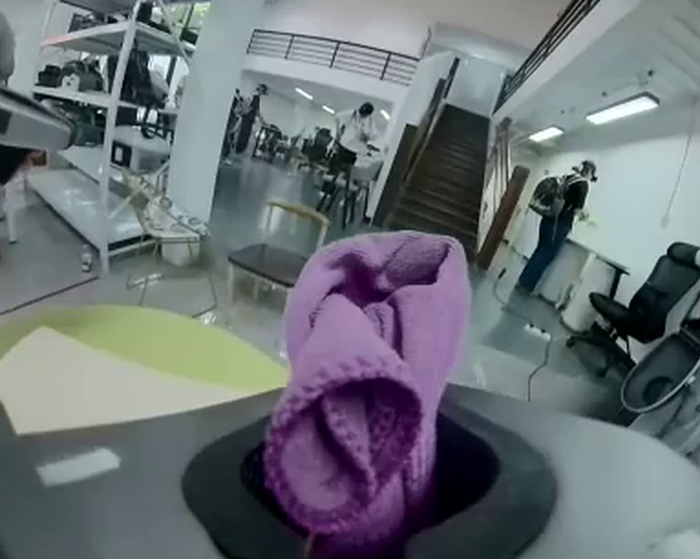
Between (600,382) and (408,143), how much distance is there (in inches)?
117.46

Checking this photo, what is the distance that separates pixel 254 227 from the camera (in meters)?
2.774

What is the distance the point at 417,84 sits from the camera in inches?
106.93

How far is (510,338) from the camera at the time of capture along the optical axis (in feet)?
5.696

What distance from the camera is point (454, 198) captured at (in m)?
3.814

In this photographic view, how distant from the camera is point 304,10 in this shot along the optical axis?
525.5 centimetres

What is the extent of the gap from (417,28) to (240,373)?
26.638 ft

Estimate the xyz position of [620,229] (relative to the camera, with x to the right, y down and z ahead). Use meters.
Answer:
(2.880, -0.450, 2.128)

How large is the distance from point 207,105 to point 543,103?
4.223m

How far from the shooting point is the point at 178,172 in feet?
5.280

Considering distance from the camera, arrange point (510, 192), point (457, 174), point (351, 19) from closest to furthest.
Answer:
point (510, 192)
point (457, 174)
point (351, 19)

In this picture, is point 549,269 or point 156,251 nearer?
point 156,251

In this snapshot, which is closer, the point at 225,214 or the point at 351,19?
the point at 225,214

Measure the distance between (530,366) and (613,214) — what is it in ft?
7.734

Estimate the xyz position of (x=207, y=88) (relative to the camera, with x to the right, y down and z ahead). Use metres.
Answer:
(-0.923, -1.160, 1.390)

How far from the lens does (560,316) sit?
2.386m

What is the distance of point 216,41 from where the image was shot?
1.258 m
